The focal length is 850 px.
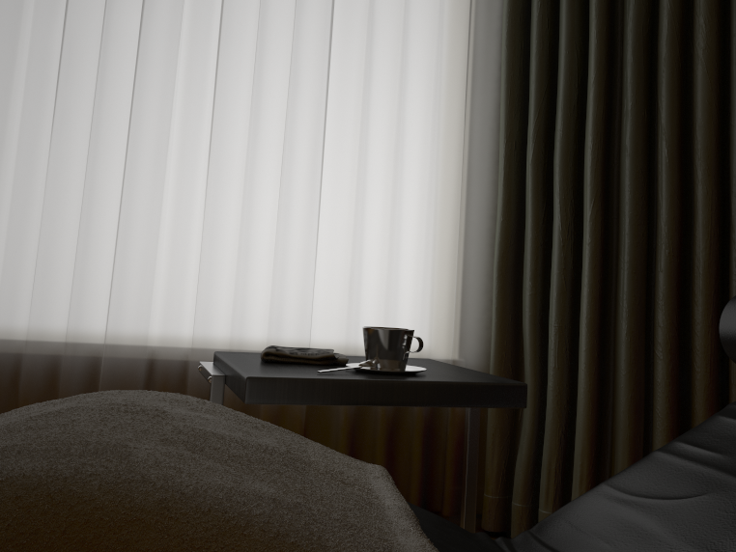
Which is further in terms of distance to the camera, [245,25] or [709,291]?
[245,25]

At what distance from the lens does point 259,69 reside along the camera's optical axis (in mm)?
2496

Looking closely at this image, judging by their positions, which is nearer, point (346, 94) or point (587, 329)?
point (587, 329)

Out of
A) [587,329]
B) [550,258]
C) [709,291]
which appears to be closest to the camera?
[709,291]

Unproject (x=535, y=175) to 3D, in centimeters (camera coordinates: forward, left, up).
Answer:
(241, -48, 29)

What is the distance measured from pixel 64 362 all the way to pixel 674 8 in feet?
6.27

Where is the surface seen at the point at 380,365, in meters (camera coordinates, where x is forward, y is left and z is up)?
(1.57, -0.02, -0.16)

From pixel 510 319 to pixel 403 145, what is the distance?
0.61 metres

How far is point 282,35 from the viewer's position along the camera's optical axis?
2542 mm

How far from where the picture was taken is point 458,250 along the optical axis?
2560 mm

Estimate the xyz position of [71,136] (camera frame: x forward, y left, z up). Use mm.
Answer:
(2452, 846, 400)

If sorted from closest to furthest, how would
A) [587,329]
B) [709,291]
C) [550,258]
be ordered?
1. [709,291]
2. [587,329]
3. [550,258]

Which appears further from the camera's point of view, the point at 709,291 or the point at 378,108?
the point at 378,108

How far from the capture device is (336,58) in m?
2.56

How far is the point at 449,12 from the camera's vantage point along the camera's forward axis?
260 centimetres

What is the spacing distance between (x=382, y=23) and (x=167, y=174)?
0.80 m

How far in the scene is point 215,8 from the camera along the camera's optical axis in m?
2.52

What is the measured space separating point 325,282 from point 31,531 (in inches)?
75.3

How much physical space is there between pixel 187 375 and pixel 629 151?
1.38 metres

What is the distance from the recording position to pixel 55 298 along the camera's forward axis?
2447mm

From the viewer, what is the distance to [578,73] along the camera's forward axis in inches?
92.9

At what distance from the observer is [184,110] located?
98.1 inches

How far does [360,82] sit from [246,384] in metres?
1.40
